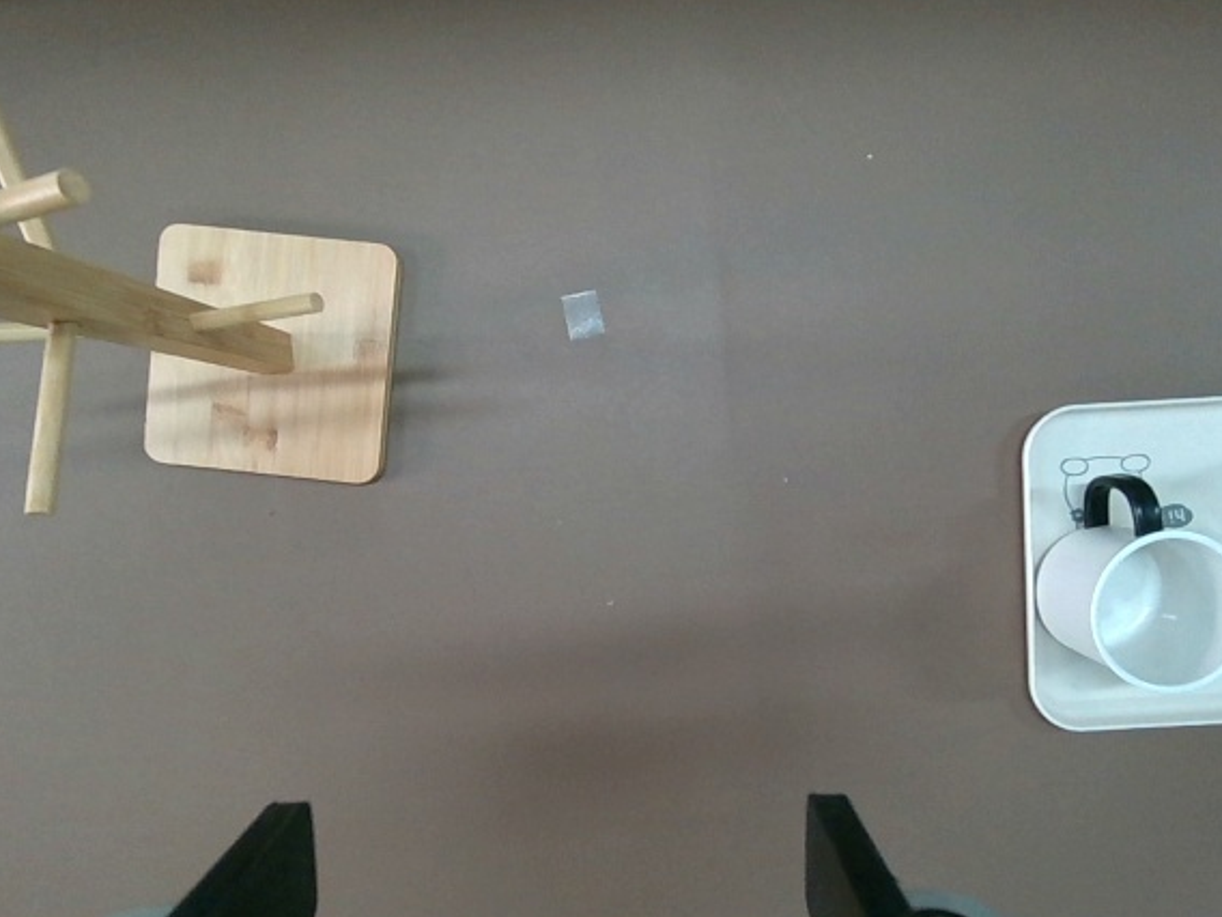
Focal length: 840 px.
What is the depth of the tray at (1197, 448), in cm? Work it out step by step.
Physical size ≈ 22.1 cm
Opposite edges: (1159, 402), (1168, 726)
Apparent size = √((1168 − 1159)² + (726 − 402)²) = 324 px
Depth = focal length × physical size ÷ apparent size = 840 × 22.1 ÷ 324 = 57.3 cm
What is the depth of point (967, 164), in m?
0.549
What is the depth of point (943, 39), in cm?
54.4
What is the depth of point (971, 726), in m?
0.569
